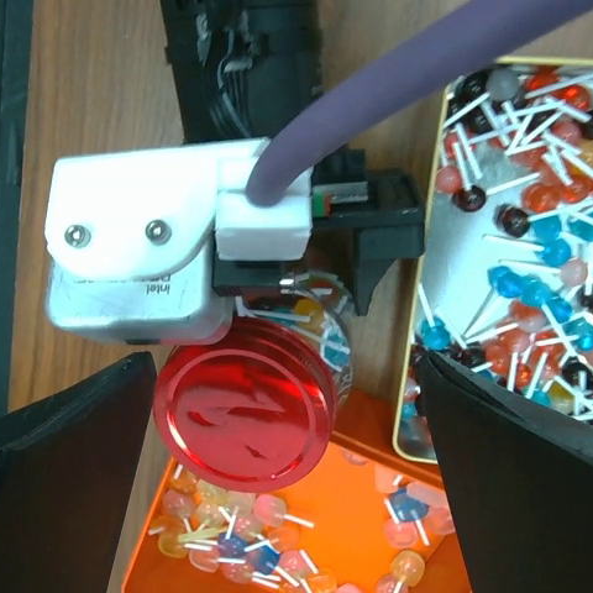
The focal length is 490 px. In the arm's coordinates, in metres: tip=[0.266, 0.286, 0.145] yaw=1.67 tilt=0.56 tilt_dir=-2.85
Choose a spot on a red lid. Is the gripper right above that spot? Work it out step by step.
Red lid: pixel (245, 404)
Going straight down, the gripper lands at: (286, 357)
Gap right in the picture ~ -0.013 m
Gap up in the picture ~ -0.016 m
Picture right, in the arm's axes = (cos(yaw), sin(yaw)) = (cos(1.67), sin(1.67)) = (-0.099, 0.995)
Picture up, in the arm's axes = (-sin(yaw), cos(yaw)) = (-0.995, -0.099)
Move = gap right * picture right + gap up * picture up = -0.013 * (-0.099, 0.995) + (-0.016) * (-0.995, -0.099) = (0.017, -0.011) m
New position = tip + move = (0.266, 0.286) + (0.017, -0.011) = (0.283, 0.275) m
Length of the move = sqrt(0.017**2 + (-0.011)**2) = 0.02025 m
Lined up (within 0.02 m)? 0.02025 >= 0.02, so no
